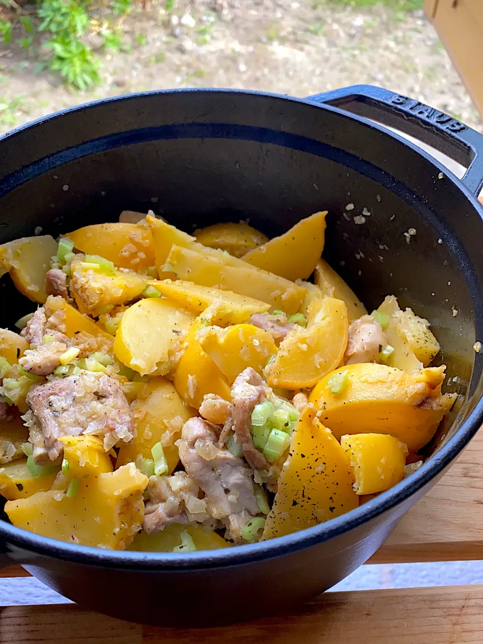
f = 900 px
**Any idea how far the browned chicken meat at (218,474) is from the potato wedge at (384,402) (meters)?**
about 0.079 m

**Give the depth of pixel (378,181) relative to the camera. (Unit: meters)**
about 0.447 m

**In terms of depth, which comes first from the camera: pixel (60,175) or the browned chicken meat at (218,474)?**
the browned chicken meat at (218,474)

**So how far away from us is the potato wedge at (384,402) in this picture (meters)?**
about 0.394 m

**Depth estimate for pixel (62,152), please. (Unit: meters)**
about 0.453 m

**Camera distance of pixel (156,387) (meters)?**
about 0.422 m

